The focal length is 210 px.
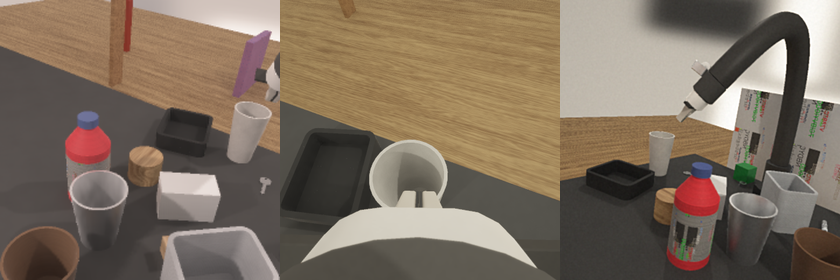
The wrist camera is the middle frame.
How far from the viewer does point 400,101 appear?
4.725 feet

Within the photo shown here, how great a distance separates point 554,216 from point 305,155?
0.336m

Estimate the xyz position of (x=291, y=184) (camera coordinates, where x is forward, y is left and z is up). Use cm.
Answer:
(27.4, 17.0, -5.8)

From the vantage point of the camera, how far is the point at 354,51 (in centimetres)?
175.8

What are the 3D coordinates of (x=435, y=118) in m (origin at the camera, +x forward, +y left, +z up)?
(1.342, -0.095, 0.136)

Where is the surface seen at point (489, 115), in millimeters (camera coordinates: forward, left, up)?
(1318, -432, 154)

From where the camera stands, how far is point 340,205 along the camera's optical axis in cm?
28.2

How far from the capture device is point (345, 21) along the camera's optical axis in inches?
78.60

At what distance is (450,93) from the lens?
143.3 cm

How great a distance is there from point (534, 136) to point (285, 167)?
4.096 ft

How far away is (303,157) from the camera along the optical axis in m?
0.294

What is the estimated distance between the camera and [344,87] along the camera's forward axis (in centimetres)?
155.4

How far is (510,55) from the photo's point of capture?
156.4 cm

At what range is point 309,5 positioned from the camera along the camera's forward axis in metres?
2.210
